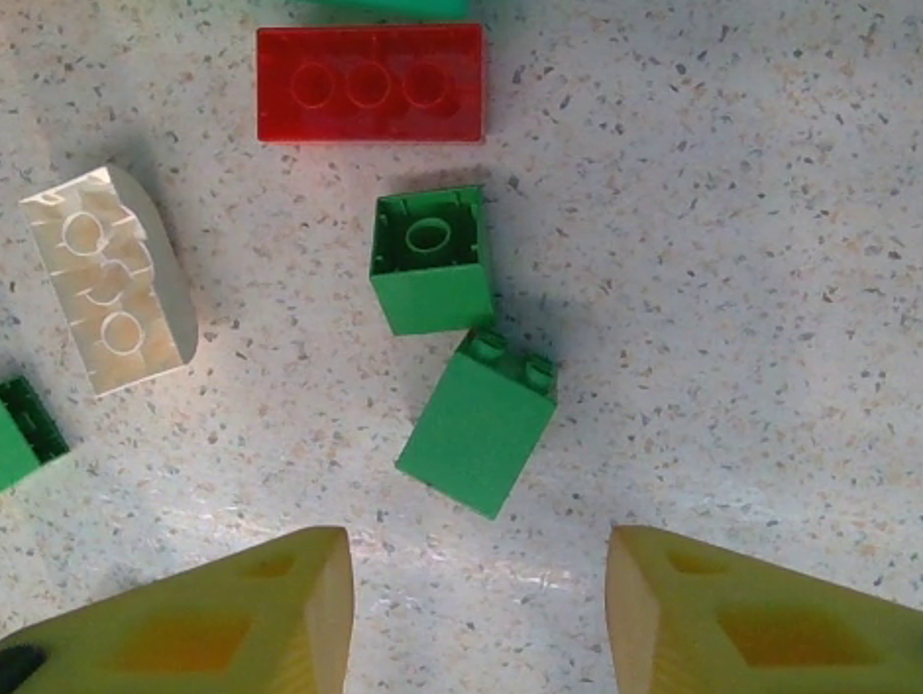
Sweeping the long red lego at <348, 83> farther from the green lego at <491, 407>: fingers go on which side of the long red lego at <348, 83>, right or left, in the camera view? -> right
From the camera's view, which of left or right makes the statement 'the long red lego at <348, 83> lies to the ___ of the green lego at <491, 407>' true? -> left
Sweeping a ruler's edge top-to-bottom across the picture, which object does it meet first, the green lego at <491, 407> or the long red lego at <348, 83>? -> the long red lego
